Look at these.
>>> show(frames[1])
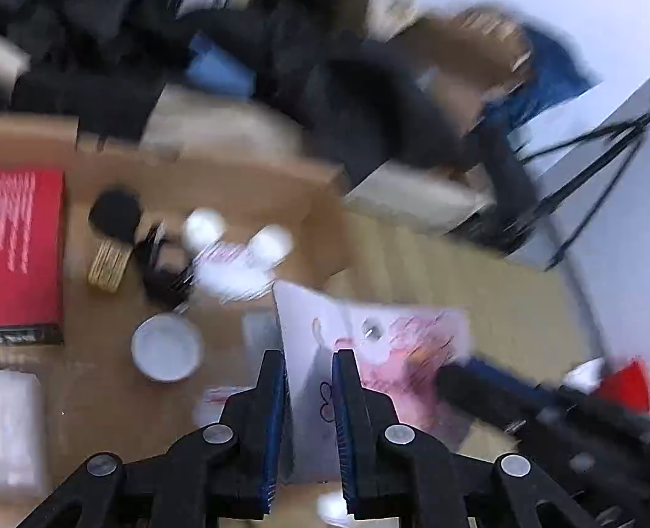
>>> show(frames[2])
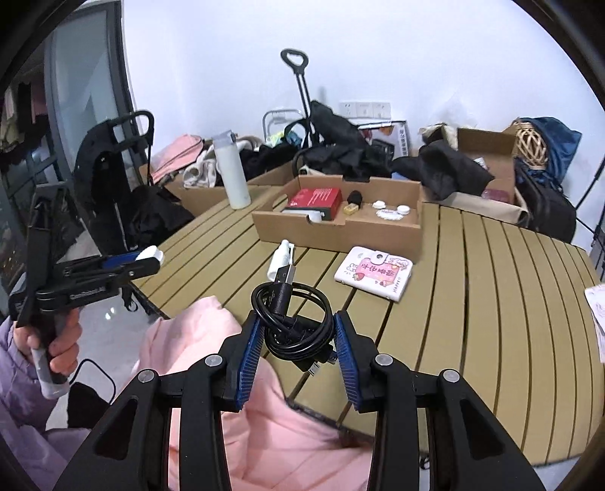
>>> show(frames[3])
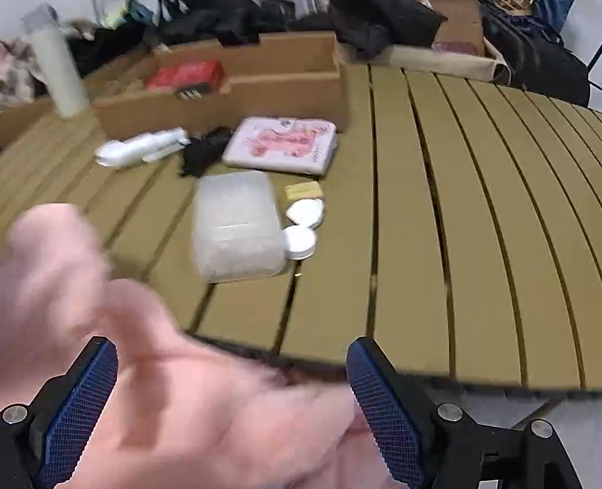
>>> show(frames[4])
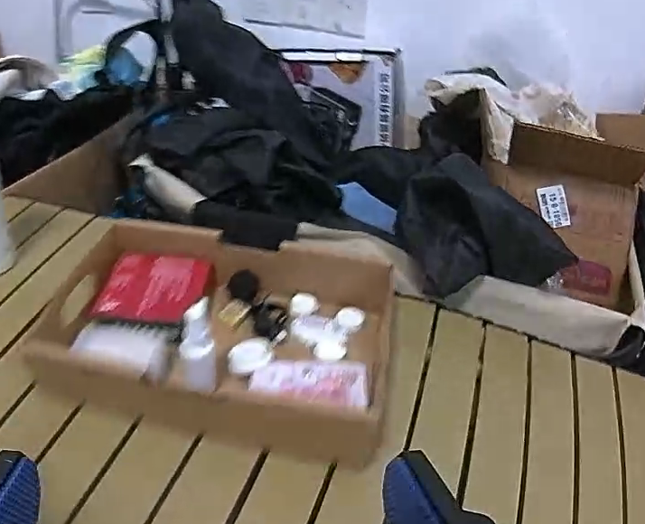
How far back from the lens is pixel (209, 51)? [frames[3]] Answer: 514 millimetres
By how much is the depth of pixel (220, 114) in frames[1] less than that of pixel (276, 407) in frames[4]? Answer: 73 millimetres
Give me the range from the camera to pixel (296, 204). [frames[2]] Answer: 510 millimetres
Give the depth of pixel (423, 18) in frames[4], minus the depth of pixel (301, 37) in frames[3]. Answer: 478 millimetres
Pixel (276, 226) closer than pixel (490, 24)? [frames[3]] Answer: yes
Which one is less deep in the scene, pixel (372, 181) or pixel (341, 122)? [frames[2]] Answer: pixel (372, 181)
